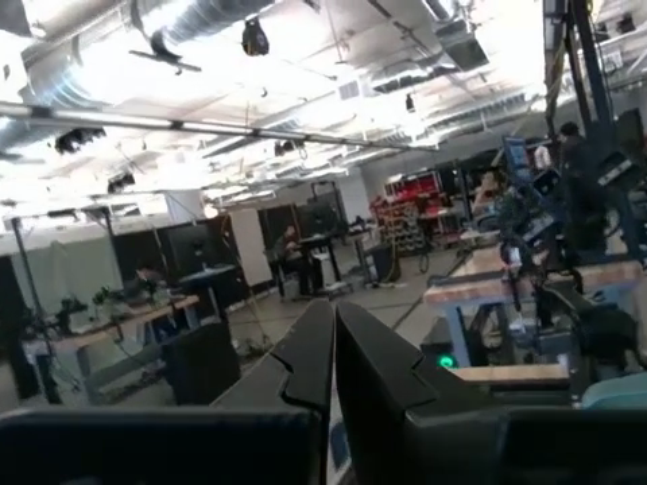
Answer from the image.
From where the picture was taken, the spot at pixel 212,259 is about 4.60 m away.
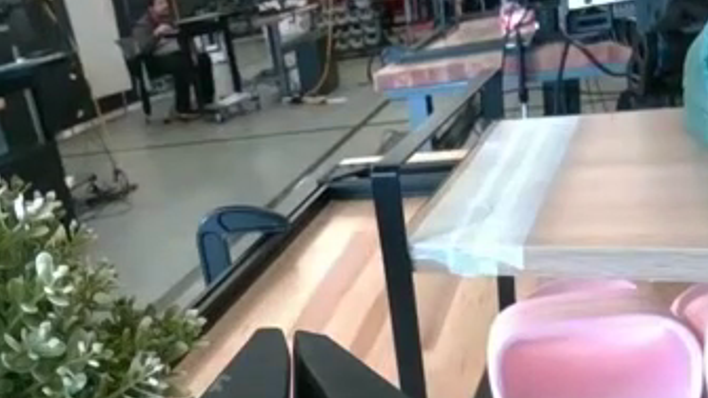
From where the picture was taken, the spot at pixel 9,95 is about 3.76 m away.
